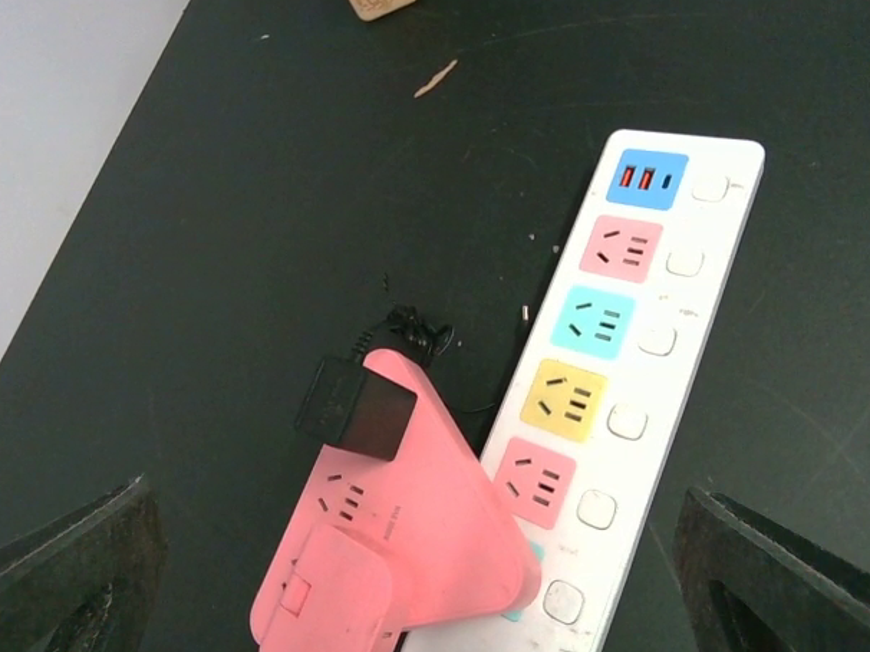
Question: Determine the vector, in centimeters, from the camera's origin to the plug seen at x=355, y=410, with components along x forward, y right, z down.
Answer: (22.6, -2.4, 3.3)

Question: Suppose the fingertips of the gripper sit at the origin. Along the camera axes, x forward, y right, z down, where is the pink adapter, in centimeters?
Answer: (14.9, -0.7, 6.2)

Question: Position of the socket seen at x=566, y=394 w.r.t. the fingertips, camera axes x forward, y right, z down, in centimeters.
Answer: (17.5, 7.1, -0.1)

